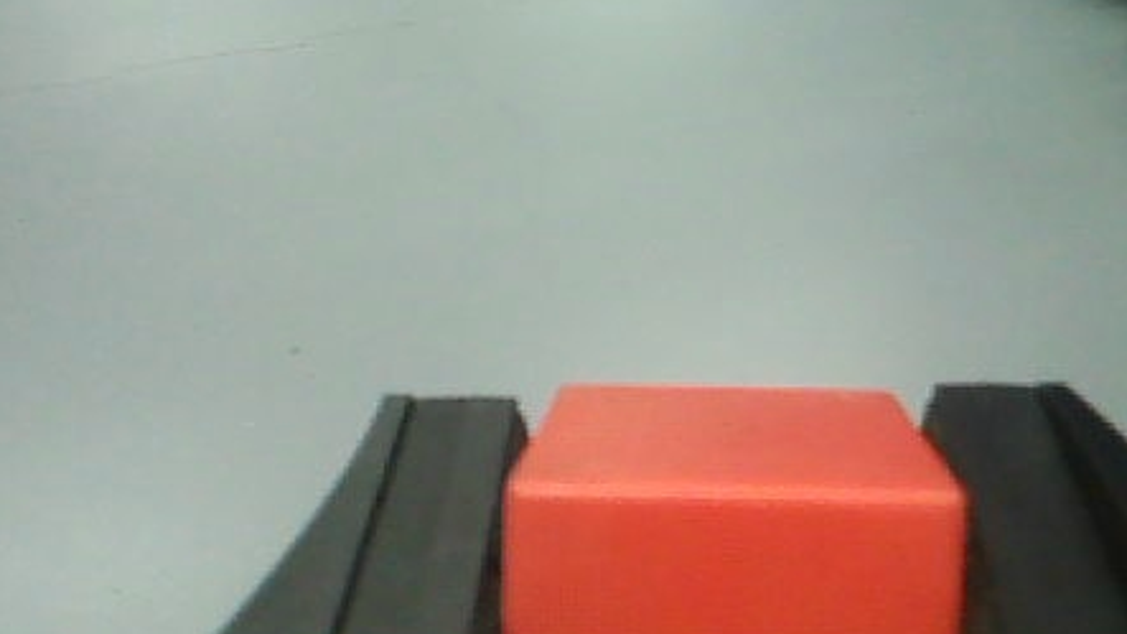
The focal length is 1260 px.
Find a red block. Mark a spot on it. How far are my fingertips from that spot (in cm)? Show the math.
Where the fingertips would meet: pixel (719, 449), depth ≈ 12.0 cm
Red block: pixel (731, 561), depth ≈ 9.2 cm
Ahead = object depth − fingertip depth = 9.2 − 12.0 = -2.8 cm
Right of the fingertips ≈ 0.1 cm
Down from the fingertips ≈ 0.1 cm
Straight-line distance = √(ahead² + right² + down²) = √((-2.8)² + 0.1² + 0.1²) = 2.8 cm
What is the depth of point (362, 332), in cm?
140.3
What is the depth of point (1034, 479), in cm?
9.6
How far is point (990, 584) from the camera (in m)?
0.085
